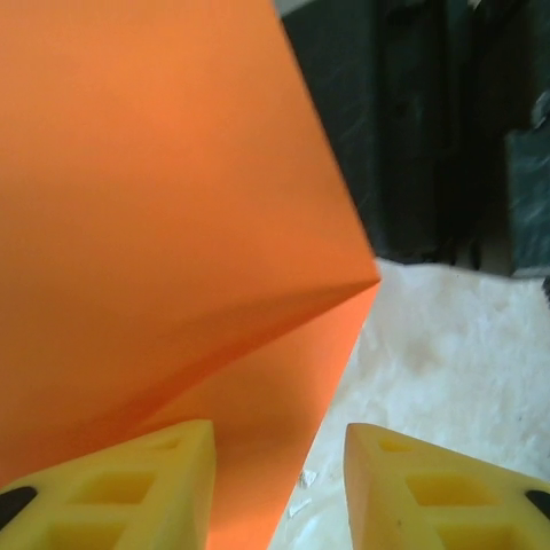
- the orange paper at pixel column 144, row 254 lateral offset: left by 26 millimeters
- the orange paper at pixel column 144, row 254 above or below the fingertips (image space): above
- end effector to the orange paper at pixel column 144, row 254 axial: 10 millimeters
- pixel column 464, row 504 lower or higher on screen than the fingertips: lower
